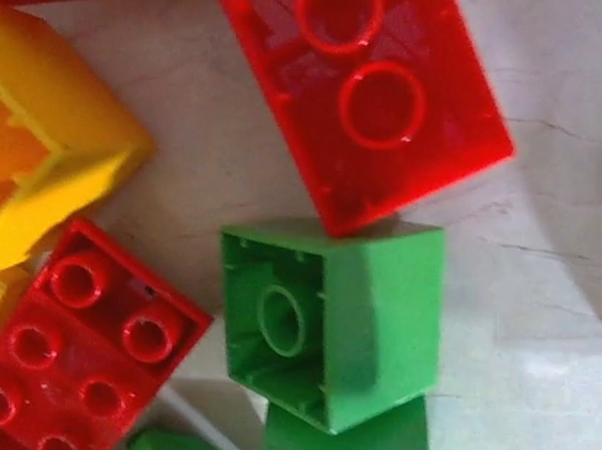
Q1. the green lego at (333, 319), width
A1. 0.041 m

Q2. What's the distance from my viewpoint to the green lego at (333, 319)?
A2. 0.090 m

